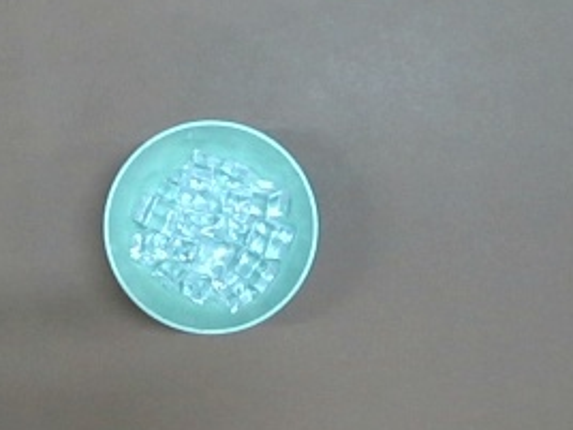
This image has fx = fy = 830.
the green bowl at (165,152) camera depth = 0.54 meters
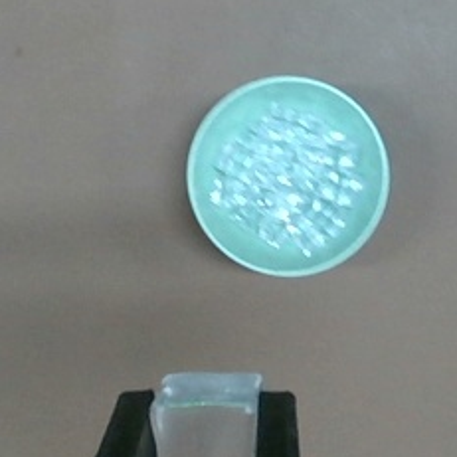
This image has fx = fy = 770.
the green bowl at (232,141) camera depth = 0.55 meters
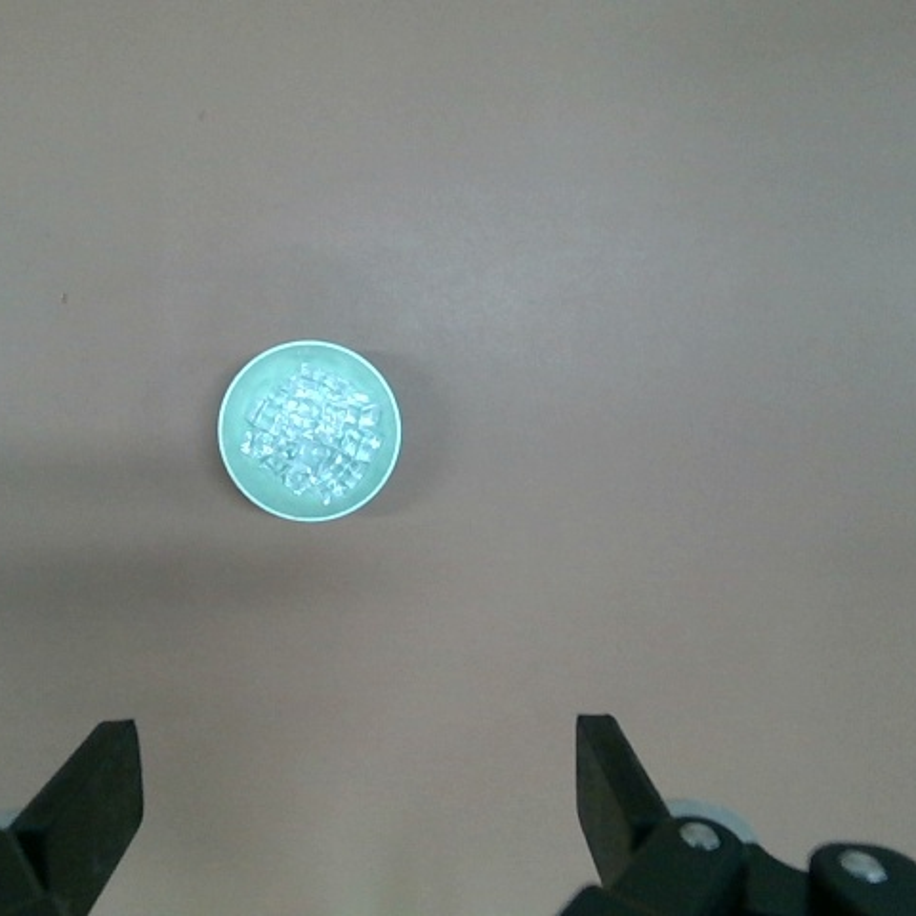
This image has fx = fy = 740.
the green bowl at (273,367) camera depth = 0.56 meters
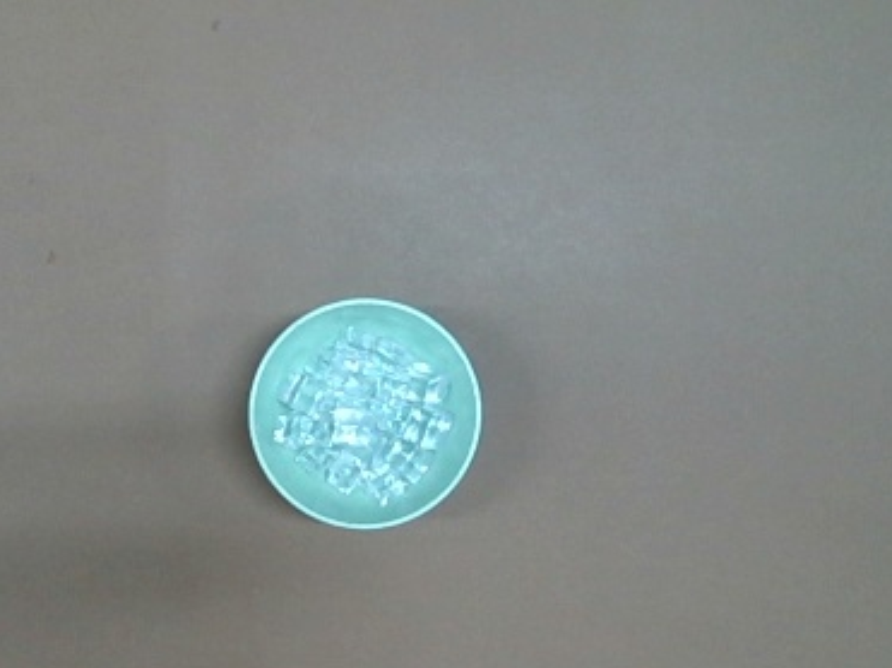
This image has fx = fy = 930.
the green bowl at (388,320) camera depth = 0.56 meters
